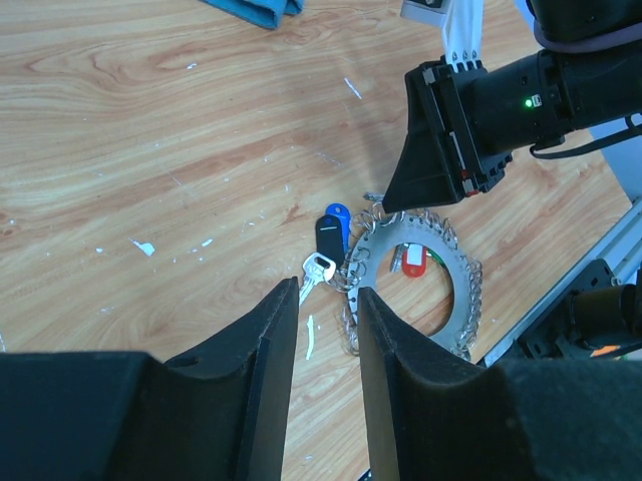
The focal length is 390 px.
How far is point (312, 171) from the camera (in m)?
0.346
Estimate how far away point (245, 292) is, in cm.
29.3
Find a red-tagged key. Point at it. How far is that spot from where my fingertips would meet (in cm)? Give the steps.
Where the fingertips would meet: pixel (325, 292), depth ≈ 14.9 cm
Red-tagged key: pixel (415, 260), depth ≈ 36.2 cm
Forward = object depth - fingertip depth = 36.2 - 14.9 = 21.3 cm
Right of the fingertips ≈ 8.2 cm
Down from the fingertips ≈ -0.4 cm
Distance = √(forward² + right² + down²) = √(21.3² + 8.2² + (-0.4)²) = 22.8 cm
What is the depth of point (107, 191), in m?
0.269
